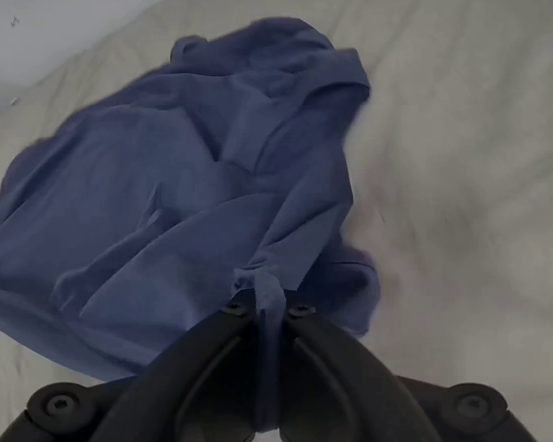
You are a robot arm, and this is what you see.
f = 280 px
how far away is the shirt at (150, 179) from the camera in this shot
23.7 cm.
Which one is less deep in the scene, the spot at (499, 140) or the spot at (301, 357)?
The spot at (301, 357).
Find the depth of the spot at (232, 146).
21.9 cm.
